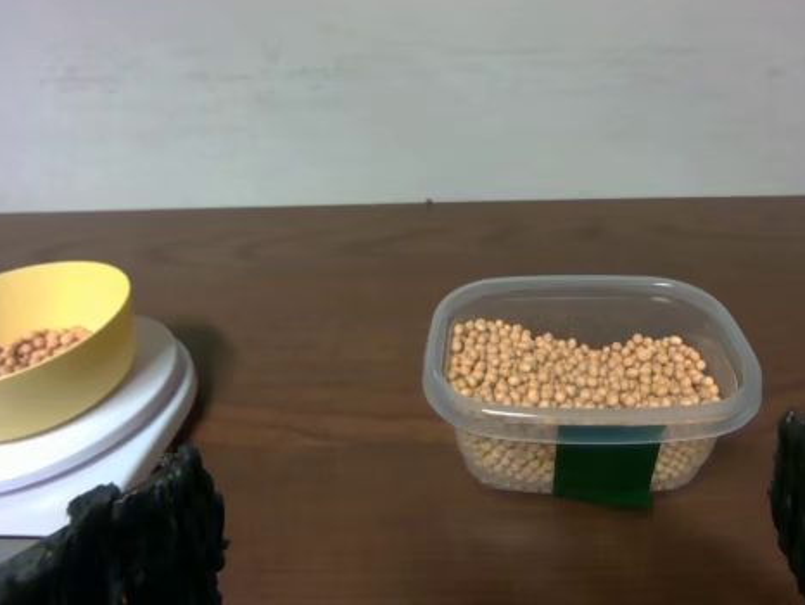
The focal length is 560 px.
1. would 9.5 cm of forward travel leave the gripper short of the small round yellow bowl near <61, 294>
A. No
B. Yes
B
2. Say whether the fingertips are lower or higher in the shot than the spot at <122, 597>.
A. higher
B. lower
A
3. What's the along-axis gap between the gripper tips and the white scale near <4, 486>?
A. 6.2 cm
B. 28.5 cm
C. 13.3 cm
C
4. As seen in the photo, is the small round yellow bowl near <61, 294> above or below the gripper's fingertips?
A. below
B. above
B
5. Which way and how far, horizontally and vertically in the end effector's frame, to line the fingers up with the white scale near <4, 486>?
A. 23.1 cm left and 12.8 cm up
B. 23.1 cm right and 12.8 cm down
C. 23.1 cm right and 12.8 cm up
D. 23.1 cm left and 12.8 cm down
D
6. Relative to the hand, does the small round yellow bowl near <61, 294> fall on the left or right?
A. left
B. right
A
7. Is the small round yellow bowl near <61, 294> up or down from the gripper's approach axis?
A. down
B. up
A
